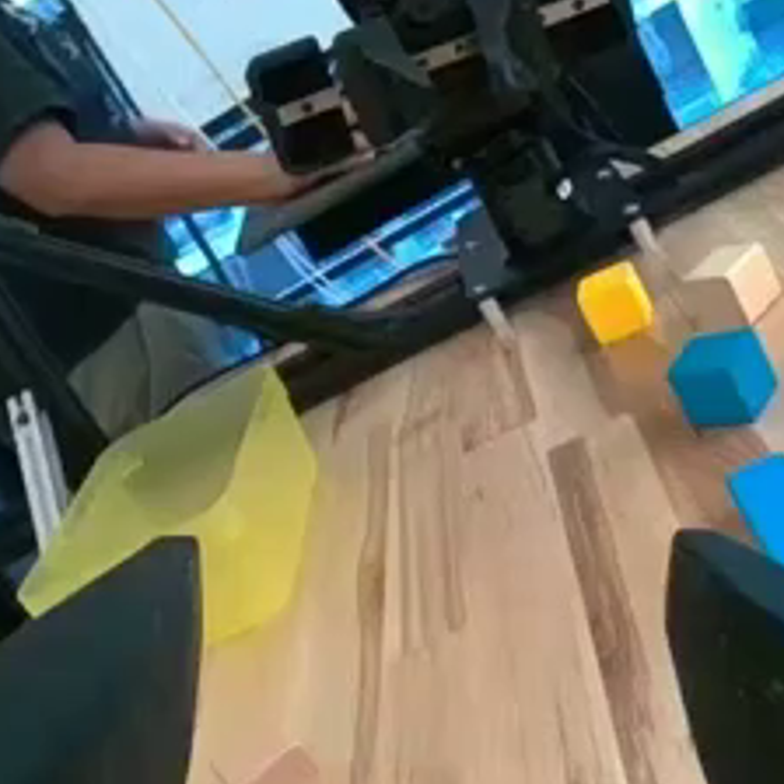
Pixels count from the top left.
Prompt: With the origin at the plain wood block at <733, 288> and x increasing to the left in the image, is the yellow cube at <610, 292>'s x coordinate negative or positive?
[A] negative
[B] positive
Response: [B] positive

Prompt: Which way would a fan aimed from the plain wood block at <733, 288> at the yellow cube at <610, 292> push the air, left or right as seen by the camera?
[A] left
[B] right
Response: [A] left

